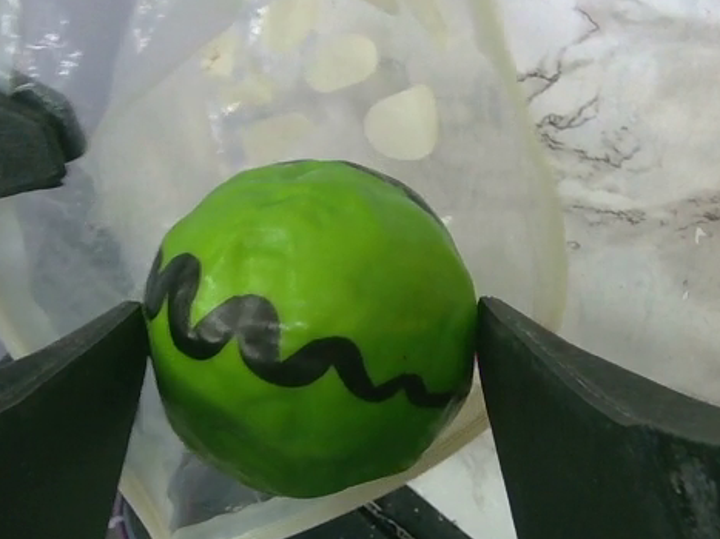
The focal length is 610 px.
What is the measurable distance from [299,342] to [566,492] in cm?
5.0

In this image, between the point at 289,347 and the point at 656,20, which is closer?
the point at 289,347

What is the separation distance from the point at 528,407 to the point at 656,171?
0.194m

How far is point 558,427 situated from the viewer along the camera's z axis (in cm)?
9.8

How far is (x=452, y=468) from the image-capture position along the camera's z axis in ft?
1.024

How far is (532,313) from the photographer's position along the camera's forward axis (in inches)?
11.51

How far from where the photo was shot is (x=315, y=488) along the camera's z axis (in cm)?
12.6

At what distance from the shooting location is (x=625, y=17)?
0.279 m

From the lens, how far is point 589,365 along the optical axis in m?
0.101

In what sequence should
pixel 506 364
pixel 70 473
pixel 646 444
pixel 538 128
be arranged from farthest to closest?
pixel 538 128 > pixel 506 364 > pixel 70 473 > pixel 646 444

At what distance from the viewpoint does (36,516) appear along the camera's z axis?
9.2cm

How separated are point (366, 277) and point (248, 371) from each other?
0.028 meters

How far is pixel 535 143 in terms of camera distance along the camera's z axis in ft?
0.985

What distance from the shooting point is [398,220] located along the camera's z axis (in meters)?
0.126

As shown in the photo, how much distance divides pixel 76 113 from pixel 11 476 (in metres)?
0.073

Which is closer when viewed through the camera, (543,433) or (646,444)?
(646,444)

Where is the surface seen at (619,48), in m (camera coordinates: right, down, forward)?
(0.121, -0.103, 0.280)

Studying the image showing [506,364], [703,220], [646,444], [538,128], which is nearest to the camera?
[646,444]

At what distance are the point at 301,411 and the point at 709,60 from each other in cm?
24.3

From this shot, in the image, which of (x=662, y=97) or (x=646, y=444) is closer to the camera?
(x=646, y=444)

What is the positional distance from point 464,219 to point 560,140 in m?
0.061

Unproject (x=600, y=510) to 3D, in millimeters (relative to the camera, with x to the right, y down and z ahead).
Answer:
(32, 32, 84)

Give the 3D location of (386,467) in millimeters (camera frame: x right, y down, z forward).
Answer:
(5, 41, 129)
